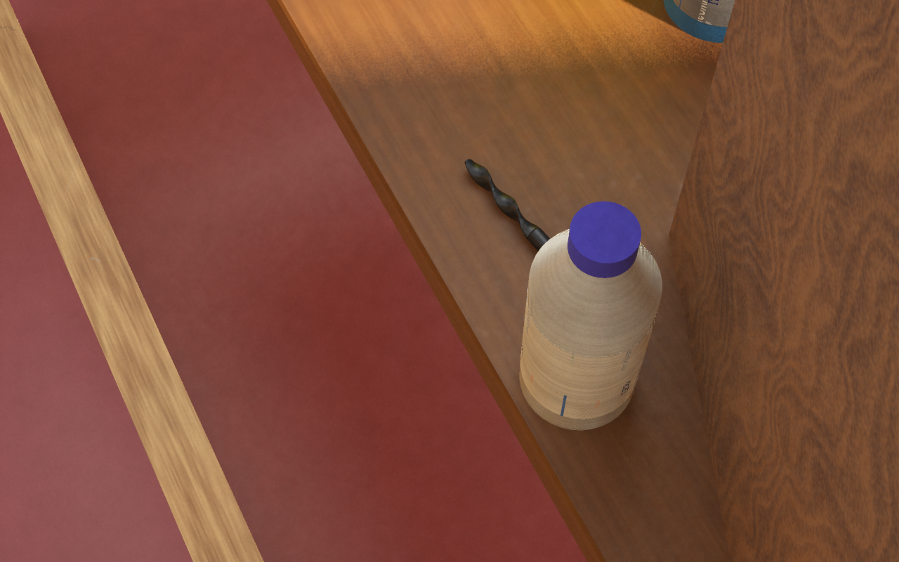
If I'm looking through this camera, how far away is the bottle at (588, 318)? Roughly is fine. about 57 cm
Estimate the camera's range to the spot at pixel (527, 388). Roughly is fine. about 67 cm
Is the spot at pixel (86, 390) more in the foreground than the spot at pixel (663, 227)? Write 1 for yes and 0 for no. 0
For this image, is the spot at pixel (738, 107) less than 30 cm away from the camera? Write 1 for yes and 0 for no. 0
